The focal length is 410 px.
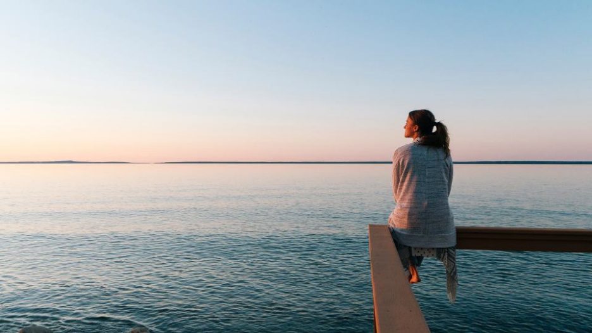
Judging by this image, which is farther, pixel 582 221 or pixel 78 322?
pixel 582 221

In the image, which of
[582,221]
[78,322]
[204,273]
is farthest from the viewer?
[582,221]

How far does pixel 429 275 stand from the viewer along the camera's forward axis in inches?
862

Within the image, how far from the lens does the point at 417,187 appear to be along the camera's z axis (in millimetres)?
3998

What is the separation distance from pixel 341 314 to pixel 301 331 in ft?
7.28

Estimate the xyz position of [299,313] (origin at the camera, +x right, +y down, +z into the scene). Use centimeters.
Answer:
(14, 576, 1631)

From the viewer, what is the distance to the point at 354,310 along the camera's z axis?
16.7 m

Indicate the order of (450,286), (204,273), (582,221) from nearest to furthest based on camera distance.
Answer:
(450,286), (204,273), (582,221)

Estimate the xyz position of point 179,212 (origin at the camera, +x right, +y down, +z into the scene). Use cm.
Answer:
(-1424, 559, 5062)

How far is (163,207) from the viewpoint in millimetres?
56719

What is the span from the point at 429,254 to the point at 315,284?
54.6 feet

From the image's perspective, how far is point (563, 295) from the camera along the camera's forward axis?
1850cm

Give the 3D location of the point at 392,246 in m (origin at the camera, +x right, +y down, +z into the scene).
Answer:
(0.80, 0.66, 3.44)

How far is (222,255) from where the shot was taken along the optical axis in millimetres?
26641

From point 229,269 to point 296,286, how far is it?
196 inches

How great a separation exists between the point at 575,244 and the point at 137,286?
64.1 feet

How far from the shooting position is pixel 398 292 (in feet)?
7.53

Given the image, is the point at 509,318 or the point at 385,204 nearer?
the point at 509,318

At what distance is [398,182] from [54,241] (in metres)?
35.6

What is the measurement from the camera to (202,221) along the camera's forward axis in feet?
139

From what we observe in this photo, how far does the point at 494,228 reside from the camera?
416 centimetres

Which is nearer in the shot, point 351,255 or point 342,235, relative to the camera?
point 351,255

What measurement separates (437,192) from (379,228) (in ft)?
2.23
